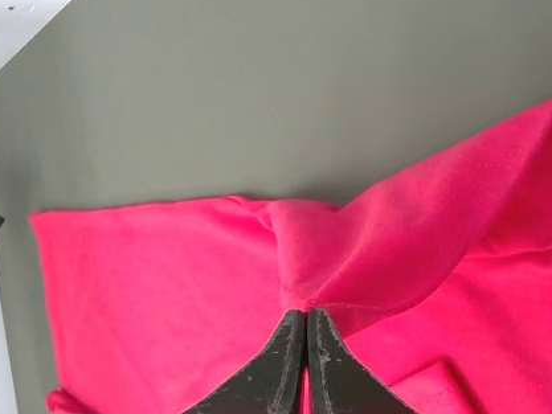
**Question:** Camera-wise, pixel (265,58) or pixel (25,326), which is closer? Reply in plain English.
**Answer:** It looks like pixel (265,58) is nearer.

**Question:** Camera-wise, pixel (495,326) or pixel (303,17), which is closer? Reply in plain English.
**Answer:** It looks like pixel (495,326) is nearer.

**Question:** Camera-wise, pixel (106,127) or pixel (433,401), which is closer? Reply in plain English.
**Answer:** It looks like pixel (433,401) is nearer.

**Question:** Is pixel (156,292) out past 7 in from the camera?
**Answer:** Yes.

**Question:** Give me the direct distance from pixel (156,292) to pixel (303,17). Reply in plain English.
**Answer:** About 9.7 in, straight-line.

